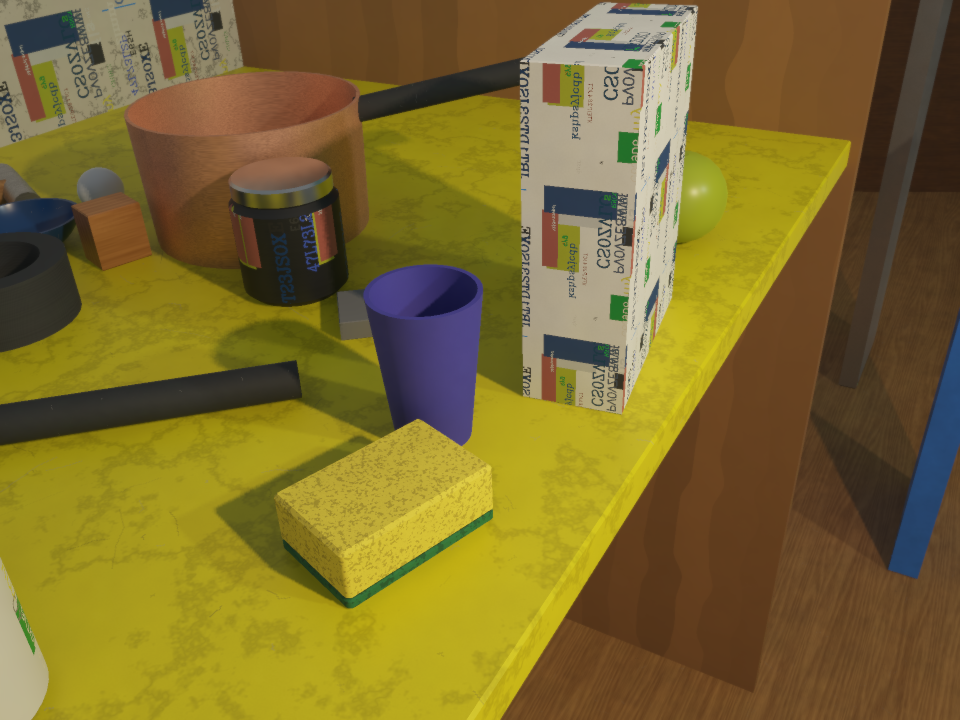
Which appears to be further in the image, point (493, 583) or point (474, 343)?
point (474, 343)

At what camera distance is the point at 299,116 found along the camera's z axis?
0.874 metres

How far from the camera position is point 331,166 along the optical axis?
744 mm

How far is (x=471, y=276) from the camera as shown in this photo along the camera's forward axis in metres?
0.508

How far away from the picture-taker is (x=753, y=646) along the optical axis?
1409 mm

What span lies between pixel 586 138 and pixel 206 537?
0.958 ft

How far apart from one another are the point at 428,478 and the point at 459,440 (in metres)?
0.079

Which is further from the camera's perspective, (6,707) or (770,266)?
(770,266)

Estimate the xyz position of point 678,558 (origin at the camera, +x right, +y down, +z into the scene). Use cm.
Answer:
(31.2, 31.2, 140.0)

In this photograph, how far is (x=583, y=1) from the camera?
105.3cm

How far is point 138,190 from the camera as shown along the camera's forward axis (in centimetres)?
92.1

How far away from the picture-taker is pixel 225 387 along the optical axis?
55.7 cm

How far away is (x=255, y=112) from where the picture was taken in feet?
2.867

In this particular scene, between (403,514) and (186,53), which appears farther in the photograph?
(186,53)

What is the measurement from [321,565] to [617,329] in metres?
0.217

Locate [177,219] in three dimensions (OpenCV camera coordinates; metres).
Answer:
(-0.252, -0.117, 0.742)

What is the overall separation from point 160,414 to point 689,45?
40.6 cm
